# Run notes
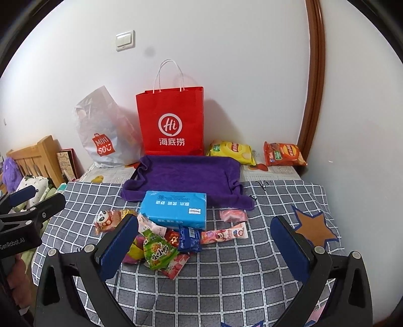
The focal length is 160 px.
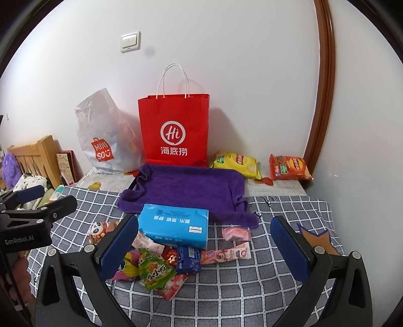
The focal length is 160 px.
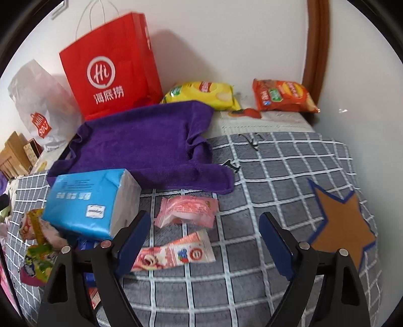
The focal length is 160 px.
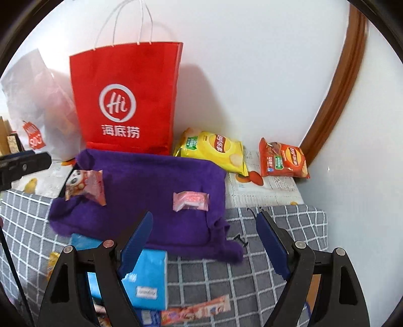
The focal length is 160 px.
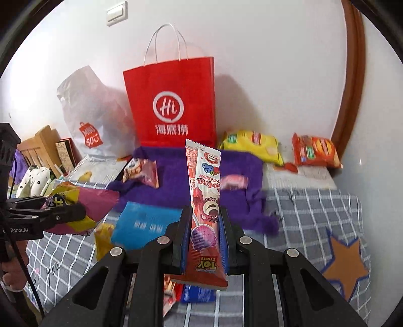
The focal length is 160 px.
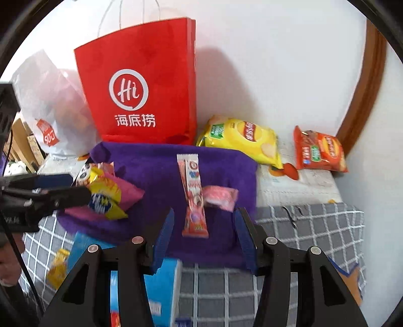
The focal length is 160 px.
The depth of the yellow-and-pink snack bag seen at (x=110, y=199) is 0.190 m.
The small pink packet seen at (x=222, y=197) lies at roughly 0.232 m from the camera.
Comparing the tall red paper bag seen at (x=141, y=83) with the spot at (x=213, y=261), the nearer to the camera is the spot at (x=213, y=261).
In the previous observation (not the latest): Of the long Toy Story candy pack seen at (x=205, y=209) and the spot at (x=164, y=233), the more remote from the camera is the spot at (x=164, y=233).
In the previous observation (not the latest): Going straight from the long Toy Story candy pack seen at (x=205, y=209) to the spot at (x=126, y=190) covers 0.300 m.
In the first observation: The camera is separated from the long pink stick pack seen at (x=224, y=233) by 0.322 m.
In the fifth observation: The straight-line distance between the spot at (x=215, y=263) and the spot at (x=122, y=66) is 0.577 m.
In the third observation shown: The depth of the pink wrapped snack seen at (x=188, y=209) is 0.167 m.
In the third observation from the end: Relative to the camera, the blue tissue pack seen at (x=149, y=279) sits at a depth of 0.151 m.
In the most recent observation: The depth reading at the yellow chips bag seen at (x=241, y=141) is 0.312 m.
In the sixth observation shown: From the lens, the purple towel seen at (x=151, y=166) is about 0.303 m away.
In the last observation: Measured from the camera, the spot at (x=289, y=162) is 0.343 m away.
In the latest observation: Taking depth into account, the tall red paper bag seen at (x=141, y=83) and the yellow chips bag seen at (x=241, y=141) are 0.224 m apart.
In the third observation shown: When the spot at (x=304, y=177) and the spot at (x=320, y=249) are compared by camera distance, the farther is the spot at (x=304, y=177).
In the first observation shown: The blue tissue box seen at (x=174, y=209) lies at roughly 0.330 m from the camera.
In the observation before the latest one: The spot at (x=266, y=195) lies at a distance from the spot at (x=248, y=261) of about 0.284 m.
